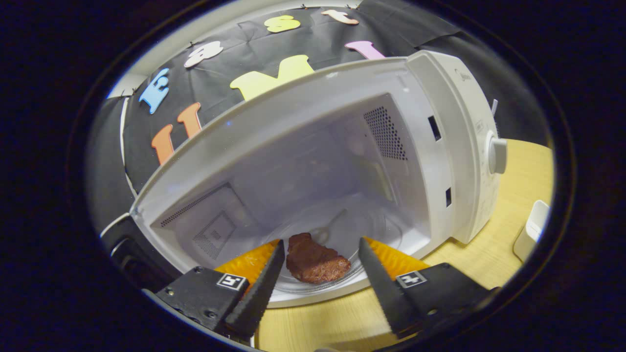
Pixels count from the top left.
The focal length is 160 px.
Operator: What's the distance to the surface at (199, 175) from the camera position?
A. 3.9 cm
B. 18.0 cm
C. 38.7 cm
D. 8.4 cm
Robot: D
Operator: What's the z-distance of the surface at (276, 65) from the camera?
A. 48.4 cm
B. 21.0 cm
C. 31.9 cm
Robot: A
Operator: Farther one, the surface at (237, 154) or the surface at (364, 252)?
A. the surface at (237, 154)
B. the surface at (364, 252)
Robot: B
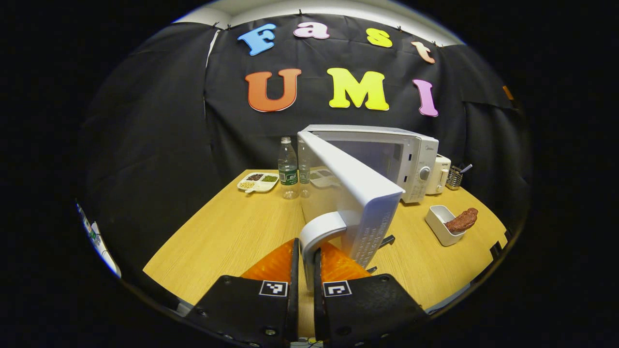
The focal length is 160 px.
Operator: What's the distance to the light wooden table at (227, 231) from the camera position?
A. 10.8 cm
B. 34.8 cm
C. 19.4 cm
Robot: B
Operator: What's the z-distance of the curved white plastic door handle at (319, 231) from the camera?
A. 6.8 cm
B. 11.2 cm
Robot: B
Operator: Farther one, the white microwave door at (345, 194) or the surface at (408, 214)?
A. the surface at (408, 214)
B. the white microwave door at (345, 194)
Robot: A
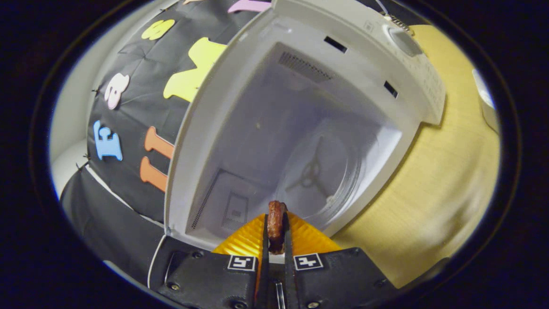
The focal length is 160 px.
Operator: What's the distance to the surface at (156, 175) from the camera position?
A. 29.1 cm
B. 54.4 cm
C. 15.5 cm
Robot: B
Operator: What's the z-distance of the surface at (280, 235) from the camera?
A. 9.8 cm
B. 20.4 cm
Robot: A
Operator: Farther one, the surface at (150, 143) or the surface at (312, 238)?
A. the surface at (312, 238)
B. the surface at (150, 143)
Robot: B
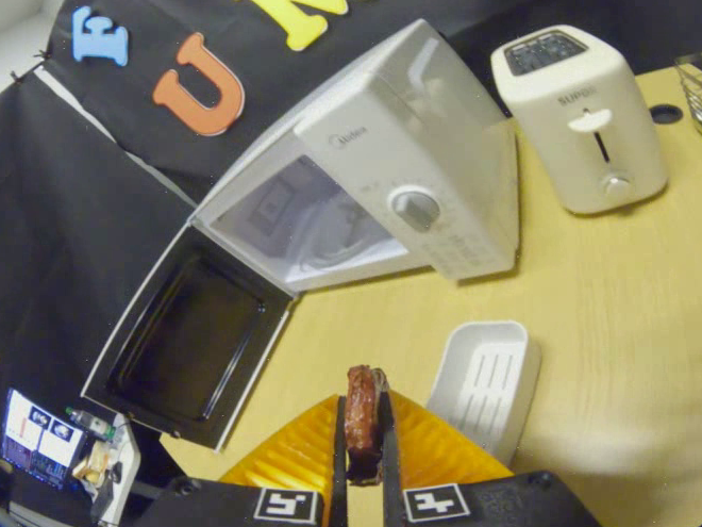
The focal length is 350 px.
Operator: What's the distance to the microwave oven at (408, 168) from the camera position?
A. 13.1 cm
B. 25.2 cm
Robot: B
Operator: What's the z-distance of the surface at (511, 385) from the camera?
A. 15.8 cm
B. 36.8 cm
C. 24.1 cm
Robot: C
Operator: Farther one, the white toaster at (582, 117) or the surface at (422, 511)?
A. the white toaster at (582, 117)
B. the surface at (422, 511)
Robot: A
